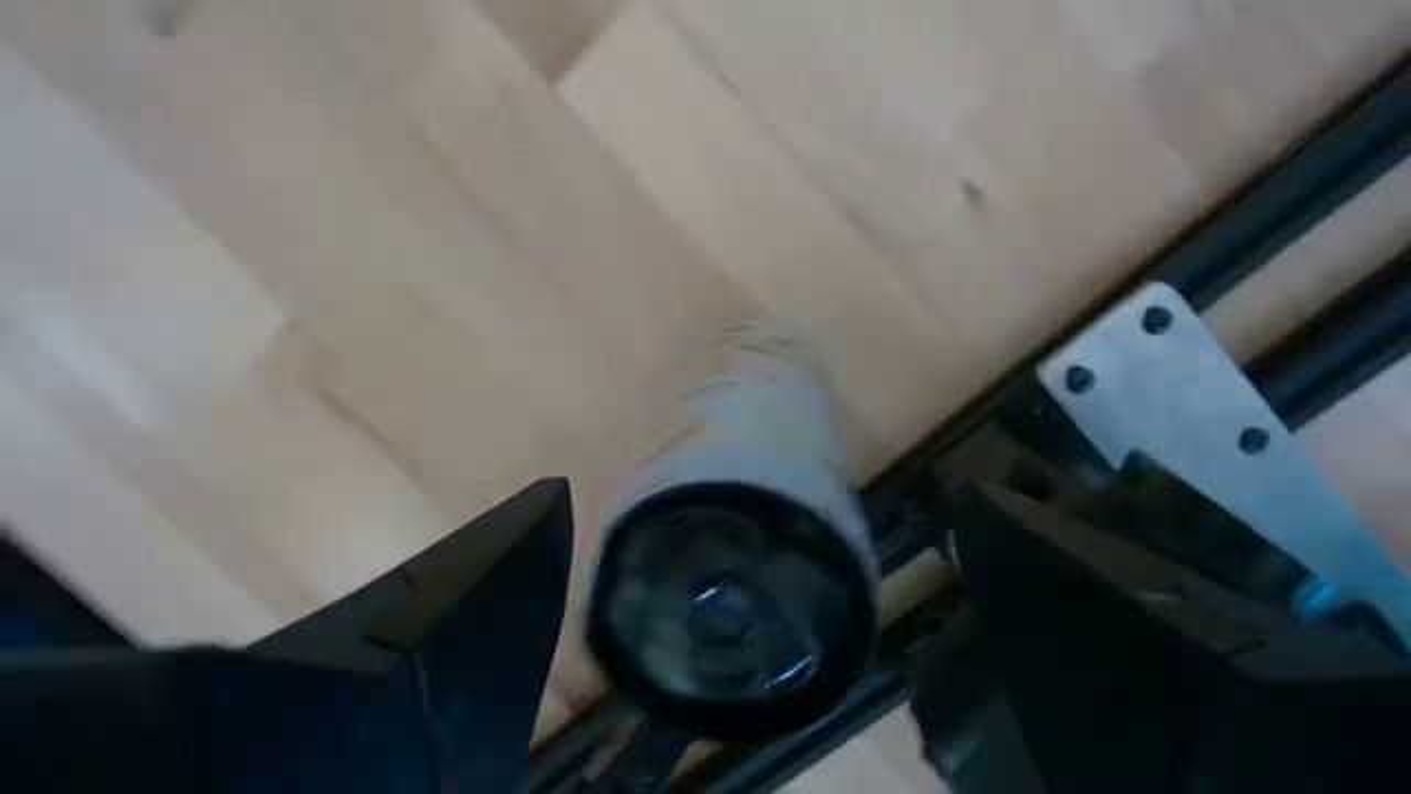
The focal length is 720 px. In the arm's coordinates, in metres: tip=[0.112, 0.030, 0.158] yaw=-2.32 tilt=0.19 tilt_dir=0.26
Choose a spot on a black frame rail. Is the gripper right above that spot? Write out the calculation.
Black frame rail: pixel (1235, 221)
Spot straight below the gripper: (801, 334)
Offset right in the picture ~ 0.140 m
Offset up in the picture ~ 0.042 m
Picture right, in the arm's axes = (cos(yaw), sin(yaw)) = (cos(-2.32), sin(-2.32)) = (-0.681, -0.732)
Picture up, in the arm's axes = (-sin(yaw), cos(yaw)) = (0.732, -0.681)
Move = offset right * picture right + offset up * picture up = 0.140 * (-0.681, -0.732) + 0.042 * (0.732, -0.681) = (-0.065, -0.131) m
Target = tip + move = (0.112, 0.030) + (-0.065, -0.131) = (0.047, -0.101) m
Distance to move = sqrt((-0.065)**2 + (-0.131)**2) = 0.146 m
Lined up (within 0.02 m)? 0.146 >= 0.02, so no
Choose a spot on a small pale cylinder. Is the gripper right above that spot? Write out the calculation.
Small pale cylinder: pixel (724, 550)
Spot straight below the gripper: (801, 334)
Offset right in the picture ~ -0.010 m
Offset up in the picture ~ -0.013 m
Picture right, in the arm's axes = (cos(yaw), sin(yaw)) = (cos(-2.32), sin(-2.32)) = (-0.681, -0.732)
Picture up, in the arm's axes = (-sin(yaw), cos(yaw)) = (0.732, -0.681)
Move = offset right * picture right + offset up * picture up = -0.010 * (-0.681, -0.732) + (-0.013) * (0.732, -0.681) = (-0.003, 0.016) m
Target = tip + move = (0.112, 0.030) + (-0.003, 0.016) = (0.109, 0.046) m
Distance to move = sqrt((-0.003)**2 + 0.016**2) = 0.016 m
Lined up (within 0.02 m)? 0.016 < 0.02, so yes
